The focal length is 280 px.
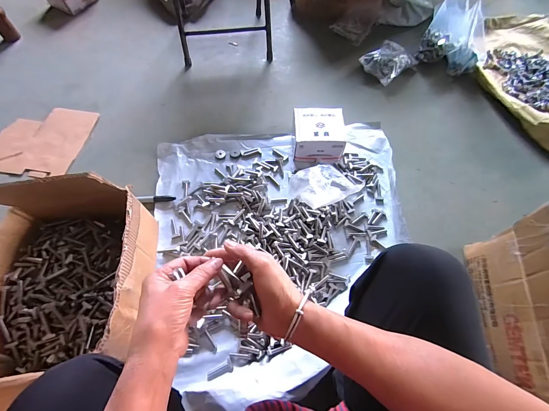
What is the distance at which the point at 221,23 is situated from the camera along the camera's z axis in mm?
1182

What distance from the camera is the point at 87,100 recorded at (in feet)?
3.213

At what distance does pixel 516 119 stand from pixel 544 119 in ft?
0.299

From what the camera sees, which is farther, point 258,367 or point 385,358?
point 258,367

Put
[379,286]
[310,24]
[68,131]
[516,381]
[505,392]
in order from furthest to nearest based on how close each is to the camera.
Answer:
1. [310,24]
2. [68,131]
3. [516,381]
4. [379,286]
5. [505,392]

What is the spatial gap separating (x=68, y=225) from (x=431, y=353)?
2.447 ft

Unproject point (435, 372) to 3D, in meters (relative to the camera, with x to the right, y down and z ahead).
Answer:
(0.143, 0.148, 0.248)

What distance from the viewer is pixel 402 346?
26.8 cm

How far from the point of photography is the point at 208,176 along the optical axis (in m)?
0.828

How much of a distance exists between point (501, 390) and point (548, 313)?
1.189 ft

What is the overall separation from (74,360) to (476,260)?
778 mm

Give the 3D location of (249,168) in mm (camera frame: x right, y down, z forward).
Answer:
(-72, -109, 836)

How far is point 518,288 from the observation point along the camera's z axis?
1.784 feet

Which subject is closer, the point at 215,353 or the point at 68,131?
the point at 215,353

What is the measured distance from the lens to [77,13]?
121.2 centimetres

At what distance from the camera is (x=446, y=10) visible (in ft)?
3.196

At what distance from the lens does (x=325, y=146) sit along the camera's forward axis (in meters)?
0.812

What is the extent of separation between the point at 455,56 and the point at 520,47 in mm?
352

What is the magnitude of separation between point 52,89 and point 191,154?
581mm

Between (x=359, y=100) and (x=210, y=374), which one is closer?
(x=210, y=374)

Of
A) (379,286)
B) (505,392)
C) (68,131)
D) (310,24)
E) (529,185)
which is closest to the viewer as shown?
(505,392)

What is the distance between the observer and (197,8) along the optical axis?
47.17 inches

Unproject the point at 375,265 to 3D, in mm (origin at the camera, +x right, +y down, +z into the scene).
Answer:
(129, 76, 355)
